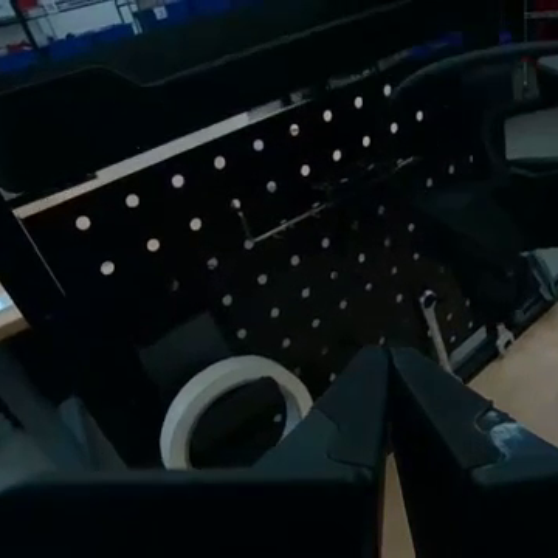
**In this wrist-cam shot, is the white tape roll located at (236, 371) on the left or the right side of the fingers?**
My answer: left.

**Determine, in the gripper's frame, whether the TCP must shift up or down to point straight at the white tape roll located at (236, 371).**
Go down.

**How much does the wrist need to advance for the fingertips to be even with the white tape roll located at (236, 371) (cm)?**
About 17.3 cm.

